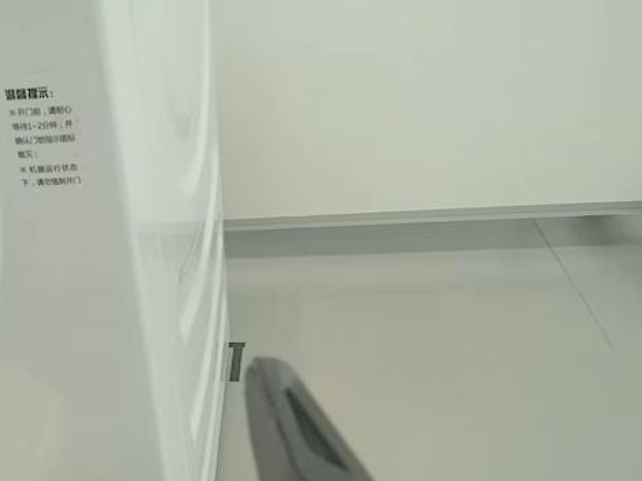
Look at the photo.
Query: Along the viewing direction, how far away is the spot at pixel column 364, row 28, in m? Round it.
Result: roughly 0.93 m
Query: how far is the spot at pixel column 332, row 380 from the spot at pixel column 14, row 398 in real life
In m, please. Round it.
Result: roughly 0.52 m
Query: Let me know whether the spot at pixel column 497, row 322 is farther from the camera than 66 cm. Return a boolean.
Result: true
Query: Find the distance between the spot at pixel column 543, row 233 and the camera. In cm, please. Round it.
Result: roughly 116 cm
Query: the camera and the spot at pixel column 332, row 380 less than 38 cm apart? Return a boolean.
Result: false
